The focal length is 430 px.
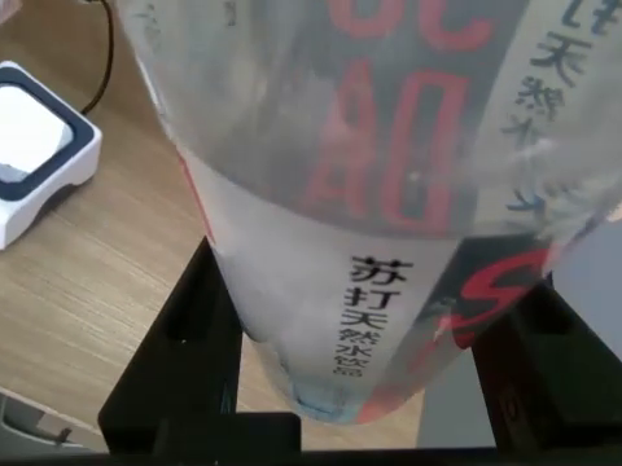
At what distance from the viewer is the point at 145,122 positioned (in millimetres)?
445

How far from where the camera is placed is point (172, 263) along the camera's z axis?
406mm

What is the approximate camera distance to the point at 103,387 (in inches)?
13.24

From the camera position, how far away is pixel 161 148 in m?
0.444

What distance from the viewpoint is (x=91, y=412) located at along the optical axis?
0.326 meters
